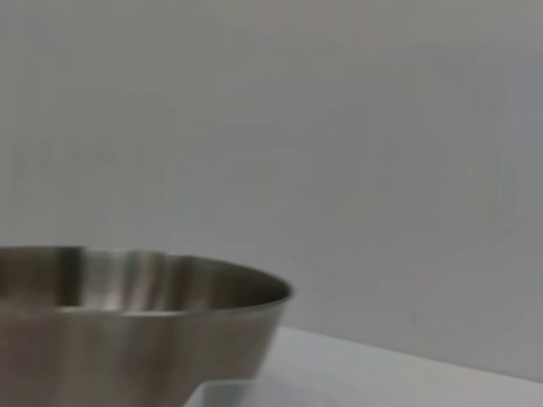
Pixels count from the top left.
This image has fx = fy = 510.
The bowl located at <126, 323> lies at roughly 9.8 inches from the camera.
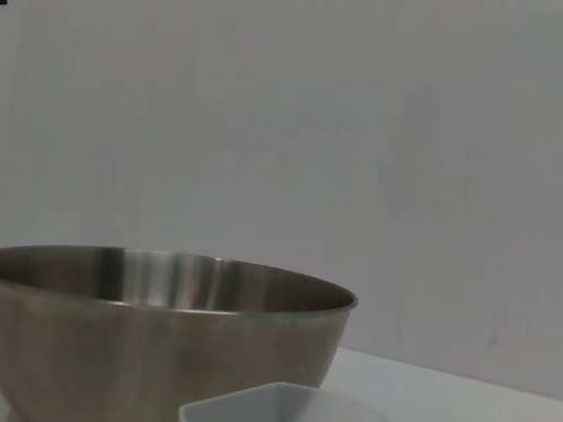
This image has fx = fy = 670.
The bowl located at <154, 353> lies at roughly 12.5 inches from the camera.
